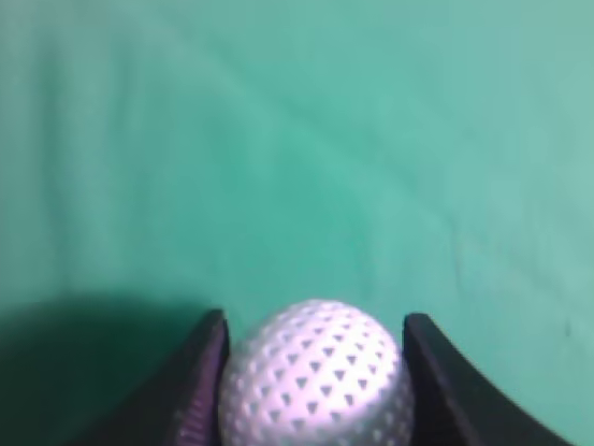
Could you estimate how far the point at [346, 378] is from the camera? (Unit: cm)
I'd say 9.6 cm.
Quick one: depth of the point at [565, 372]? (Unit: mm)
Close to 211 mm.
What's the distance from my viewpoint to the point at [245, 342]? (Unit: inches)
That's 4.2 in.
